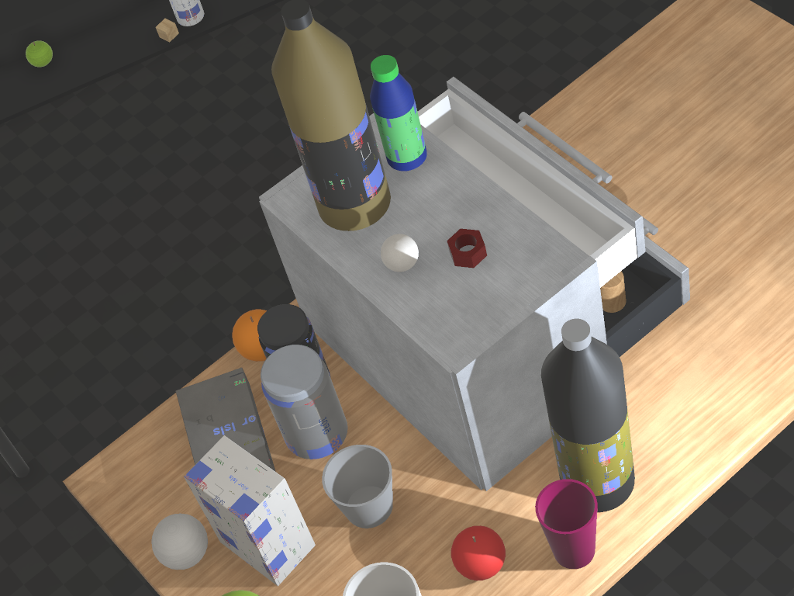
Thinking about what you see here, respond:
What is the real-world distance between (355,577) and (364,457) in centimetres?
17.6

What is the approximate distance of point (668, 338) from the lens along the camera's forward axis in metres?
1.994

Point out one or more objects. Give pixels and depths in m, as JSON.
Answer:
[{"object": "bottle", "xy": [589, 414], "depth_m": 1.697}]

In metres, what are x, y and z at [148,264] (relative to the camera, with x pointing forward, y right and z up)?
(3.322, -0.518, 0.070)

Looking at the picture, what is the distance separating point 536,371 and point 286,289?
145.2 centimetres

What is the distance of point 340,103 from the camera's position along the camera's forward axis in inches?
66.69

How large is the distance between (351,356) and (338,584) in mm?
300

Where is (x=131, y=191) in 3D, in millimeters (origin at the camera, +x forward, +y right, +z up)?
(3454, -576, 231)

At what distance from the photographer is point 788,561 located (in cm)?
268.3

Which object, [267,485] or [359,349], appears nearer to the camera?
[267,485]

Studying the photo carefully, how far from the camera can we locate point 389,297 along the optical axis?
1.787 m

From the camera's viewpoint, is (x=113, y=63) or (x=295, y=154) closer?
(x=295, y=154)

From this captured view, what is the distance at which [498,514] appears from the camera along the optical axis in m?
1.890

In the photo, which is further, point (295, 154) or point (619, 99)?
point (295, 154)

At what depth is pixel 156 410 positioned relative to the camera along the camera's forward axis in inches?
81.34

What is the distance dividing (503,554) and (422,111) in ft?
1.827

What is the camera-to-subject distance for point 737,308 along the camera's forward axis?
200.3 centimetres

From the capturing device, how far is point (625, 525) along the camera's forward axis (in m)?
1.852
